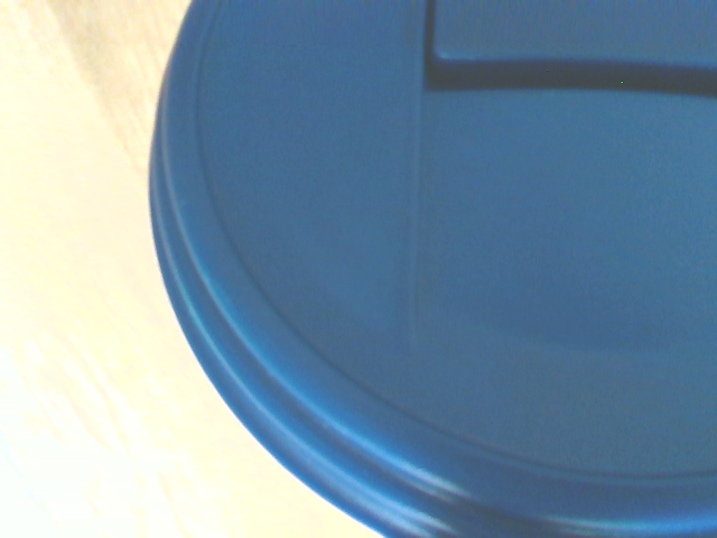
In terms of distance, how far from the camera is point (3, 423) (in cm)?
33.6

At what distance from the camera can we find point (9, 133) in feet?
0.893

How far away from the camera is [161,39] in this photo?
272mm

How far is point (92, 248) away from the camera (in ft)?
1.004

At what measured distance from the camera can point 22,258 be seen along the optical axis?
299mm

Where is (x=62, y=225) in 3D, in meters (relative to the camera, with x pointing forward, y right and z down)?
(0.297, -0.129, -0.016)

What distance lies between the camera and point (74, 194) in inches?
11.47

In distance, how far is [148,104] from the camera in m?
0.282

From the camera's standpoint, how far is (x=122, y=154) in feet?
0.949

